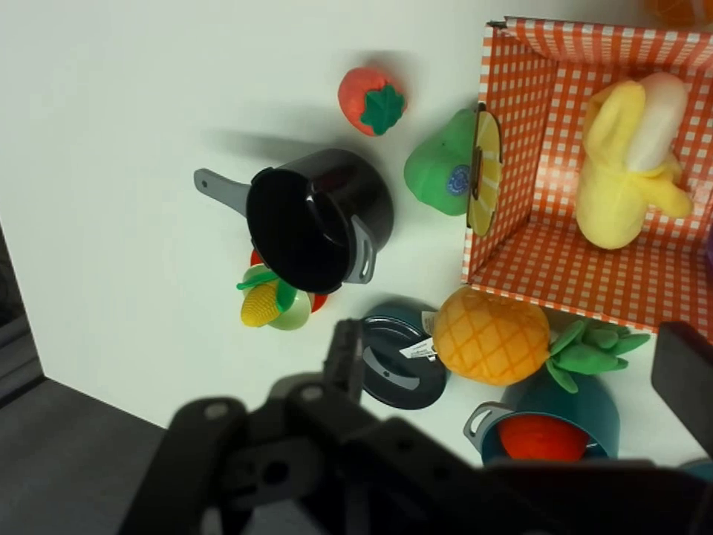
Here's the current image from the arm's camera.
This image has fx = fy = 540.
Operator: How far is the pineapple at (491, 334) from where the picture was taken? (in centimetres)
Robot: 43.6 centimetres
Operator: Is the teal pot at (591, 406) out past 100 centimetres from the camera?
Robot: no
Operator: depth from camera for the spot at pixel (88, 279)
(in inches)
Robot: 32.5 inches
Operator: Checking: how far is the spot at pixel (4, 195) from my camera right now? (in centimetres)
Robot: 82.8 centimetres
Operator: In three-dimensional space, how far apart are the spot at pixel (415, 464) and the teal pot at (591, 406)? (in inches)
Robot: 16.5 inches
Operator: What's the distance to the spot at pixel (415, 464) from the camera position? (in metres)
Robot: 0.086 metres
